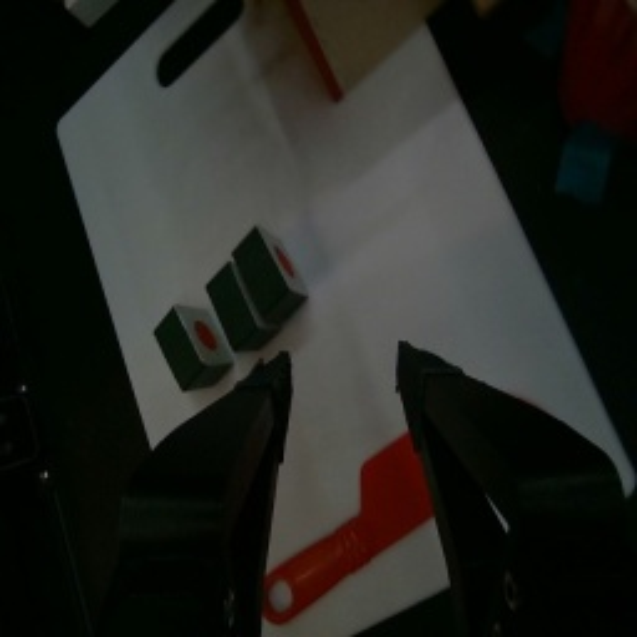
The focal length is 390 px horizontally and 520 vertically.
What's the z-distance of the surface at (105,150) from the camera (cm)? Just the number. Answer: 30.8
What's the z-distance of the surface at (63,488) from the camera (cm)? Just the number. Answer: 29.8
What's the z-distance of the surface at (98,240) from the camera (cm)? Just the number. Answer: 30.4
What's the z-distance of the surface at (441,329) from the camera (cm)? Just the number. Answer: 24.3
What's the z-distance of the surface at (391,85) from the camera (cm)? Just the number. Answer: 25.8
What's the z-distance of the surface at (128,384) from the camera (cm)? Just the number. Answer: 29.1
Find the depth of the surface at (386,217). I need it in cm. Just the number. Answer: 25.4
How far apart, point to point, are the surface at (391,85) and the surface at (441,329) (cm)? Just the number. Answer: 12.5
